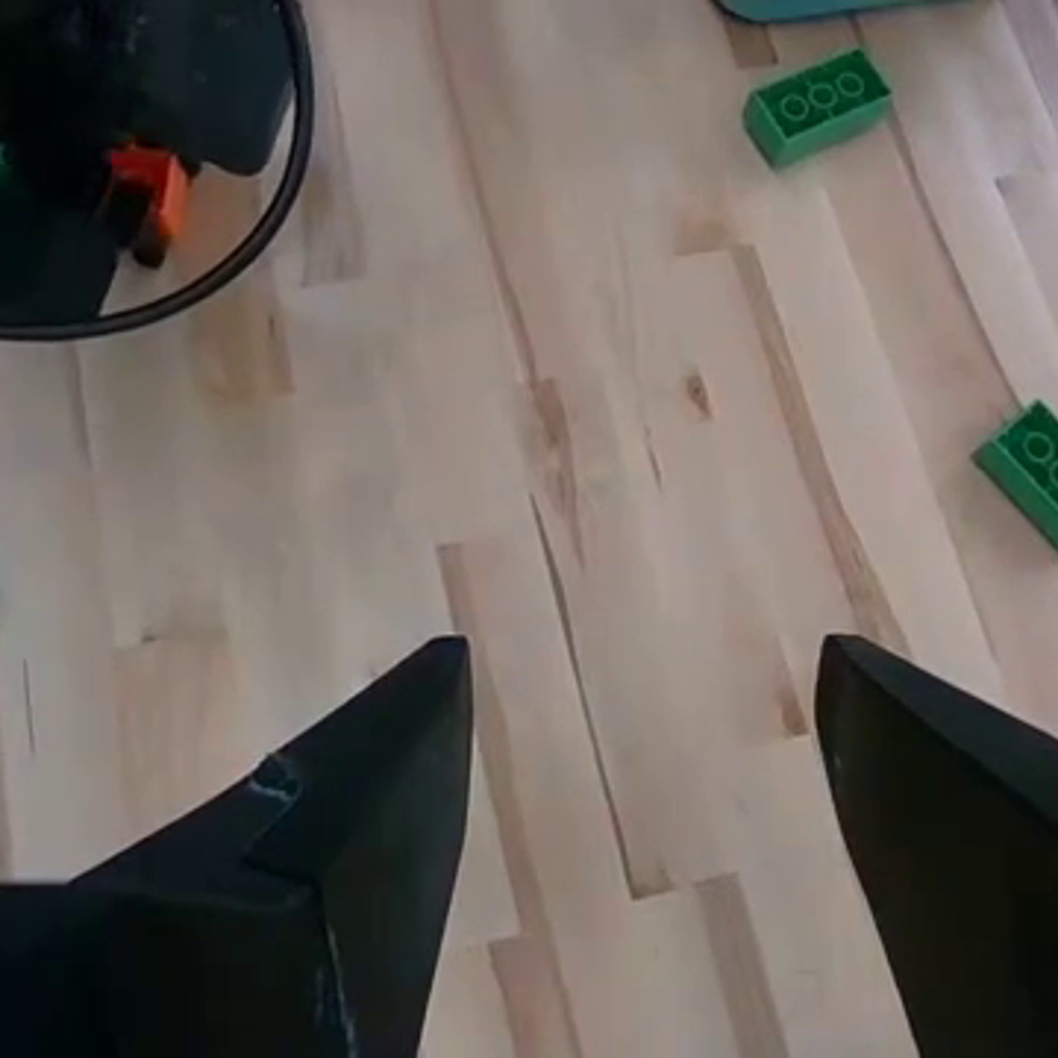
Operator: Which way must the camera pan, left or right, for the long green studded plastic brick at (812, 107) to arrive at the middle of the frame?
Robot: right
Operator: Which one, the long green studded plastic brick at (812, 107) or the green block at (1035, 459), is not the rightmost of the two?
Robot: the long green studded plastic brick
